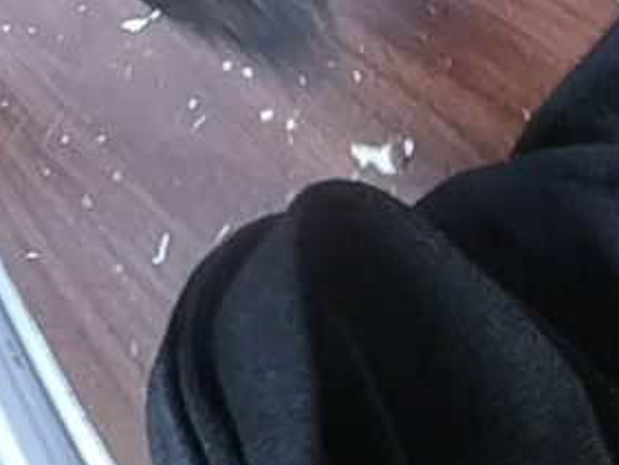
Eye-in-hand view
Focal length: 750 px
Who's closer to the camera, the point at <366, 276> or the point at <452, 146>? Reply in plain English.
the point at <366, 276>
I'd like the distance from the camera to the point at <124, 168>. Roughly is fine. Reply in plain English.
Roughly 20 centimetres from the viewpoint.
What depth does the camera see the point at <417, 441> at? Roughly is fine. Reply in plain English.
I'd estimate 7 centimetres.
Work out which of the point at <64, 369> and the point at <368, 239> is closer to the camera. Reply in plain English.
Closer: the point at <368, 239>
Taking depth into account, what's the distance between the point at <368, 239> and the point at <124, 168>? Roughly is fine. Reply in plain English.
About 13 centimetres.
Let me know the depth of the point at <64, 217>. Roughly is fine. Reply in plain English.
About 22 centimetres from the camera.
